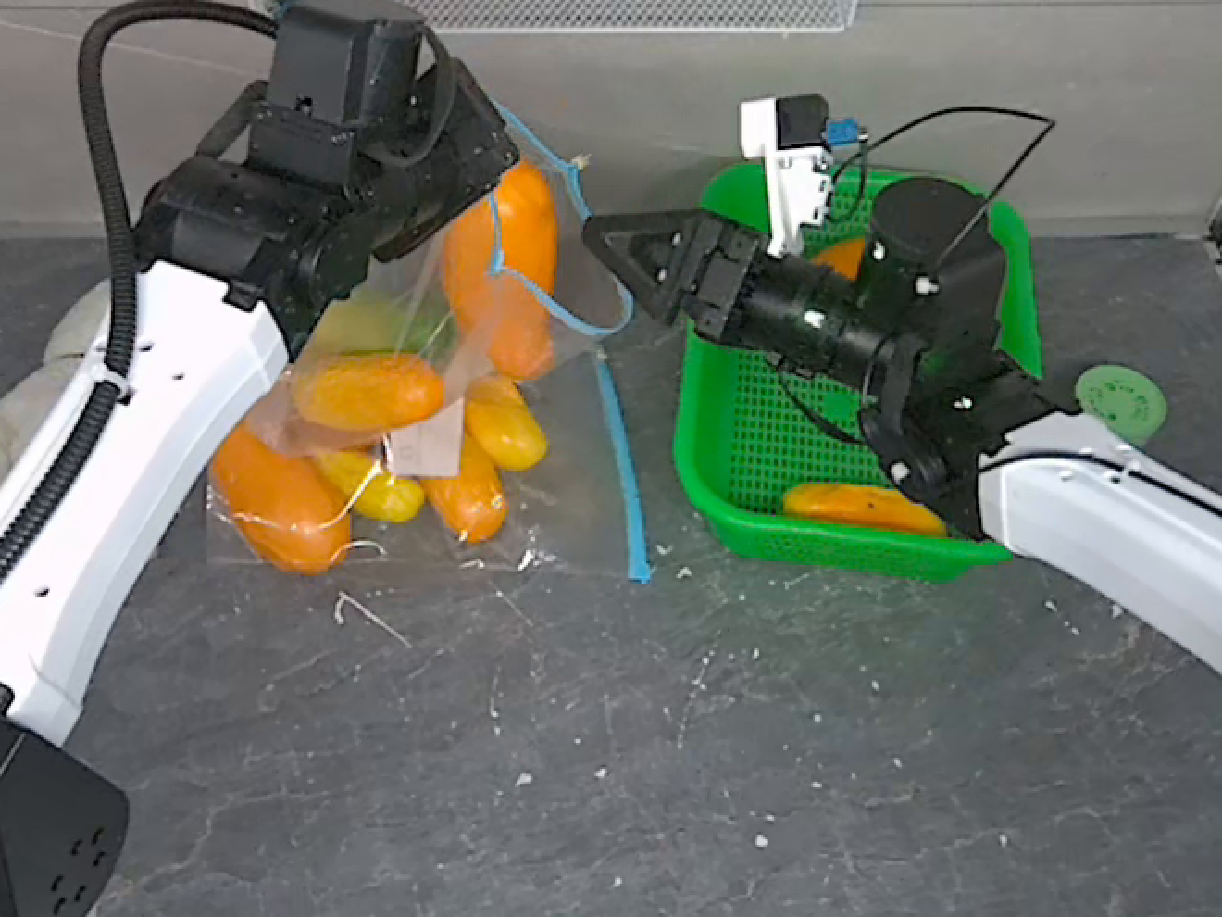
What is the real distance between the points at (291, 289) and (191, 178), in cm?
6.5
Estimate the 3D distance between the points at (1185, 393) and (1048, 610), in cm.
27.1
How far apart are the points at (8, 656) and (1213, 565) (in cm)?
46.1
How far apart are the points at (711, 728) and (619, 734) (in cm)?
6.5
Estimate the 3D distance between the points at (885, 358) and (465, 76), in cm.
25.9
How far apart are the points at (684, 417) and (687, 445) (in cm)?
2.4
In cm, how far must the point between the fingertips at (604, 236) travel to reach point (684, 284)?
9.7
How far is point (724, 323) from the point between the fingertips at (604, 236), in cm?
10.8
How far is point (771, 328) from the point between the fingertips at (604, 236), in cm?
12.2
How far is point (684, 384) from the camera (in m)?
0.99
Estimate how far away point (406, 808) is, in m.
0.90
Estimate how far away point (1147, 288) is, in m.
1.20
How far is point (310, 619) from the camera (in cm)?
98.5
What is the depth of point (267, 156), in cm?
59.4
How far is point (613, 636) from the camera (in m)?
0.98
